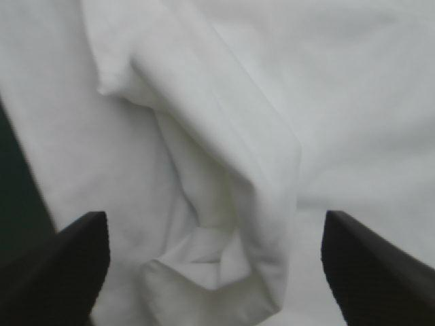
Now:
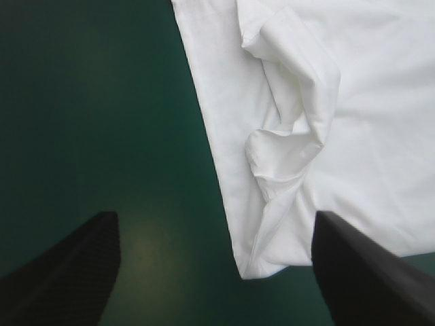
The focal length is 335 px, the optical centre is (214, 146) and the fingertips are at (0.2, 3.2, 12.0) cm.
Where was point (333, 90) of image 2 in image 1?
[291, 191]
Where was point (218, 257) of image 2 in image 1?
out of view
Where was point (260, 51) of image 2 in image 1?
[142, 96]
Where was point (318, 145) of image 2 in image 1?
[271, 308]
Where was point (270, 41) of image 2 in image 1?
[157, 88]
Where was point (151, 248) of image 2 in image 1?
out of view
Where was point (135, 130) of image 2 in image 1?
out of view
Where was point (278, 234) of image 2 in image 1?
out of view
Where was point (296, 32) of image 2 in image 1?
[208, 64]
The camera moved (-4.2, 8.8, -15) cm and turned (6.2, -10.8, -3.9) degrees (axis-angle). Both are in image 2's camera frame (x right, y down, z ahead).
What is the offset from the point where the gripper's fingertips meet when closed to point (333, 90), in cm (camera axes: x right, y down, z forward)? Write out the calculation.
In image 1: (291, 191)
Lens distortion: small
With the camera's turn undone = (291, 191) rotated by (-6.2, 10.8, 3.9) degrees = (359, 241)
Shift in y = 241 - 90 = 151 px
Pixels from centre = 241 - 146 = 95 px
Depth = (focal length · move down - pixels from centre · move ahead) / shift = (335 · 8.8 - 95 · (-15)) / 151 = (2948 - (-1425)) / 151 = 4373 / 151 = 29.0 cm
Right of the camera ≈ 10.1 cm
Down from the camera ≈ -4.8 cm
Offset = (right, down, depth) - fingertips = (10.1, -4.8, 29.0) - (0.2, 3.2, 12.0) = (9.9, -8.0, 17.0) cm
Would closing now pinch that exact spot? no
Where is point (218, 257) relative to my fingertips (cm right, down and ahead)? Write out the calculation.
In image 1: out of view, so can't triangulate
Depth ≈ 33.5 cm
Right of the camera = (x - centre x) · depth / focal length = (218 - 214) · 33.5 / 335 = 0.4 cm
Down from the camera = (y - centre y) · depth / focal length = (257 - 146) · 33.5 / 335 = 11.1 cm
Offset = (right, down, depth) - fingertips = (0.4, 11.1, 33.5) - (0.2, 3.2, 12.0) = (0.2, 7.9, 21.5) cm
Would closing now pinch that exact spot? no
